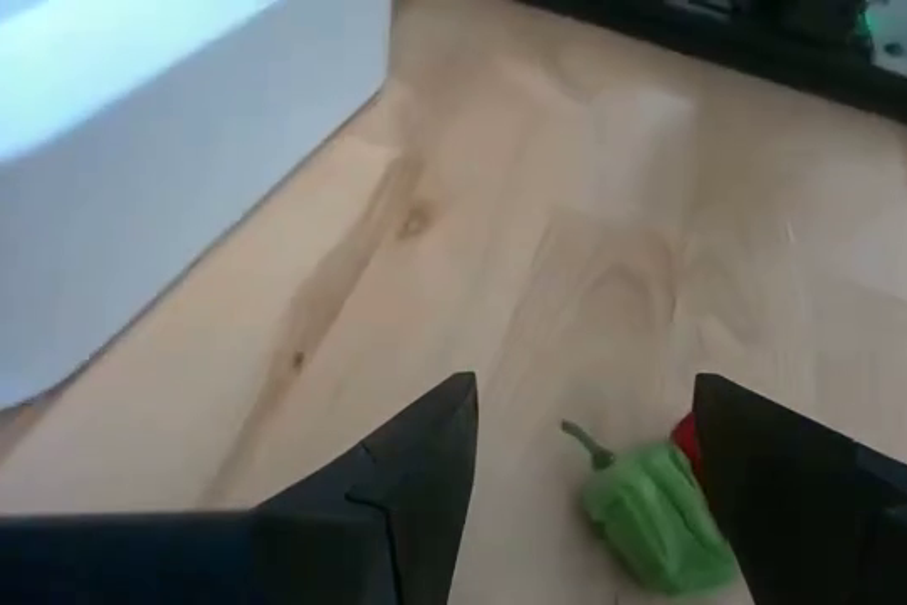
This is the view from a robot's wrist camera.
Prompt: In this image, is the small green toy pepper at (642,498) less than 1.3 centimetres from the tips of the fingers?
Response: no

